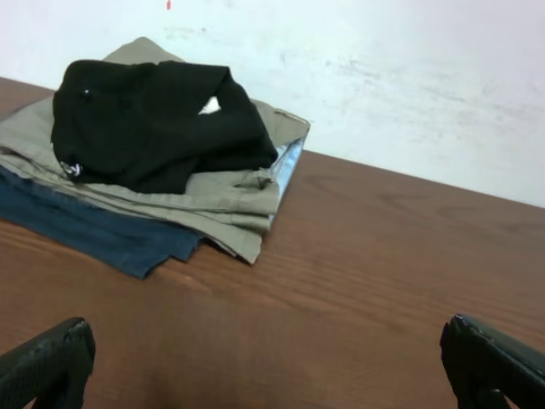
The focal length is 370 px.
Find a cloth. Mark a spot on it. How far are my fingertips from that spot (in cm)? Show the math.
Where the fingertips would meet: at (266, 336), depth ≈ 9.5 cm
Cloth: at (134, 140), depth ≈ 32.9 cm
Ahead = object depth - fingertip depth = 32.9 - 9.5 = 23.4 cm
Right of the fingertips ≈ -12.0 cm
Down from the fingertips ≈ -9.2 cm
Distance = √(ahead² + right² + down²) = √(23.4² + (-12.0)² + (-9.2)²) = 27.9 cm
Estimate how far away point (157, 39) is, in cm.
53.6
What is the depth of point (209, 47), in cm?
53.8
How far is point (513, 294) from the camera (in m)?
0.41
